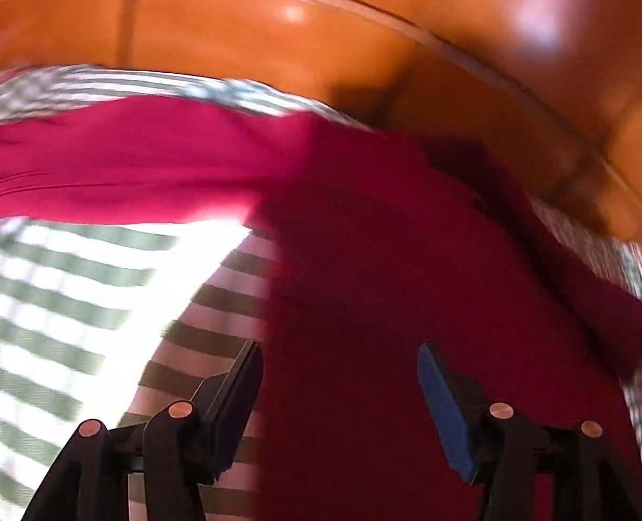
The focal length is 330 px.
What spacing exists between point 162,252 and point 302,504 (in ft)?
0.543

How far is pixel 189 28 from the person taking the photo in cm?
34.3

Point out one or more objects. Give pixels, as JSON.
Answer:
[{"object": "red garment", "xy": [391, 309]}]

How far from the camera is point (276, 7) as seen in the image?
331mm

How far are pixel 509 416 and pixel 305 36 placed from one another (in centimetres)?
45.7

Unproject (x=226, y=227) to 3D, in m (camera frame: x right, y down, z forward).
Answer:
(-0.064, -0.023, 0.213)

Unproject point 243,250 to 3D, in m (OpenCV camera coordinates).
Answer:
(-0.050, -0.007, 0.206)

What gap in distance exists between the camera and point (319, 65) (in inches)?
15.64

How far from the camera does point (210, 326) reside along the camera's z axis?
169 mm

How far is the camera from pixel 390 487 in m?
0.146

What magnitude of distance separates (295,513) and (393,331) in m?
0.124

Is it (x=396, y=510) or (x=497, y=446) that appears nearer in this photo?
(x=497, y=446)

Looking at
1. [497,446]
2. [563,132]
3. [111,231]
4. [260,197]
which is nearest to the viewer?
[497,446]

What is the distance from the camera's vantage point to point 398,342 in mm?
197

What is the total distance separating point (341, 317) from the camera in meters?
0.195

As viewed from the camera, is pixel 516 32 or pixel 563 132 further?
pixel 563 132

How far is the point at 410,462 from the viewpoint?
15.7 centimetres

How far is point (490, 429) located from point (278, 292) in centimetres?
14.7
